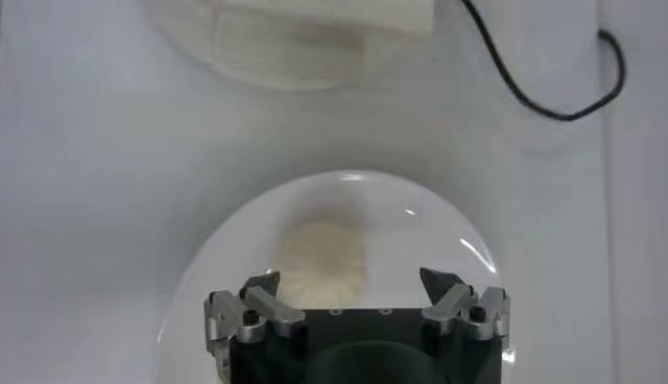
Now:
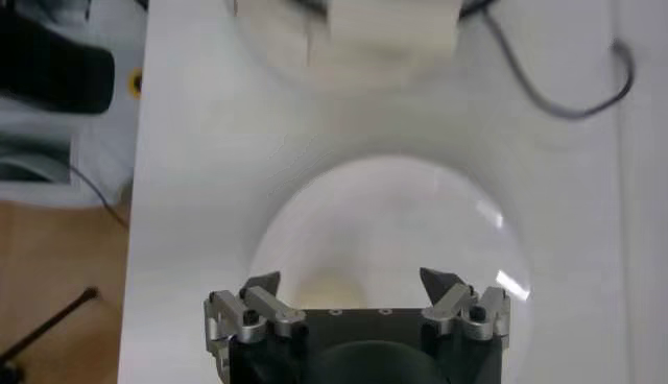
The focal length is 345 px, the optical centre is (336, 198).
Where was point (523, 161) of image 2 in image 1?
[503, 171]
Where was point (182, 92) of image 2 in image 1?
[64, 80]
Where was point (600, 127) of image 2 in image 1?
[588, 132]
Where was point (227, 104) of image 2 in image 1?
[129, 99]
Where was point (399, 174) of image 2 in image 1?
[356, 191]
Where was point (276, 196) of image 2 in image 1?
[197, 220]
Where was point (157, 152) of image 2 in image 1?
[27, 163]
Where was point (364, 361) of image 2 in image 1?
on the gripper
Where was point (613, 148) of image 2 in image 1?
[600, 156]
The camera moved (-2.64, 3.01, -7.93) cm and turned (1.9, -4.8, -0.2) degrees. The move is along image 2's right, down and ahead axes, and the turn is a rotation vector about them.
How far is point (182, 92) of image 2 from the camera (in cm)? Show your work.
Match in image 1: (64, 80)
Lens distortion: small
Corrected for the turn = (64, 80) rotated by (-1.9, 4.8, 0.2) degrees = (111, 98)
Shift in x = 111 − 182 = -71 px
Pixels from centre = 111 − 336 = -225 px
Depth = (focal length × move right − pixels from centre × move ahead) ÷ shift = (345 × (-2.64) − (-225) × (-7.93)) ÷ (-71) = (-910.8 − 1784.25) ÷ (-71) = -2695.05 ÷ (-71) = 38.0 cm
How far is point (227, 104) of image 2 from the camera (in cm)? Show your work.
Match in image 1: (129, 99)
Lens distortion: small
Corrected for the turn = (129, 99) rotated by (-1.9, 4.8, 0.2) degrees = (168, 115)
Shift in x = 168 − 227 = -59 px
Pixels from centre = 168 − 336 = -168 px
Depth = (focal length × move right − pixels from centre × move ahead) ÷ shift = (345 × (-2.64) − (-168) × (-7.93)) ÷ (-59) = (-910.8 − 1332.24) ÷ (-59) = -2243.04 ÷ (-59) = 38.0 cm
